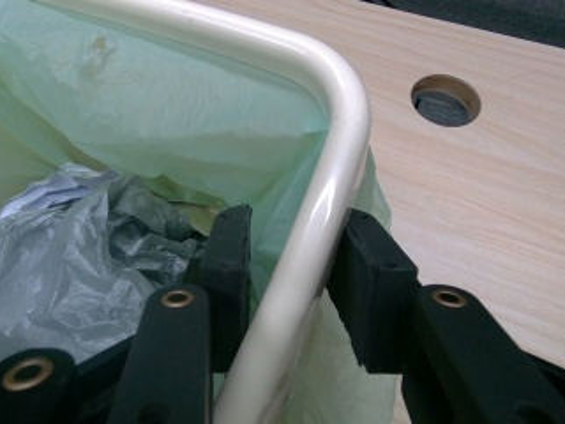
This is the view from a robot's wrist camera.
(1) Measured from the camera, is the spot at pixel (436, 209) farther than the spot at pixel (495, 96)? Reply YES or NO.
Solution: NO
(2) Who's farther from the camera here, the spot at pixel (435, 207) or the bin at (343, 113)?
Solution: the spot at pixel (435, 207)
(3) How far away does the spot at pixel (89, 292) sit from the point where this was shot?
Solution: 98 mm
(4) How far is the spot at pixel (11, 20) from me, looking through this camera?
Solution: 105 mm
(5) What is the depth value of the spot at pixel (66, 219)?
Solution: 112 mm
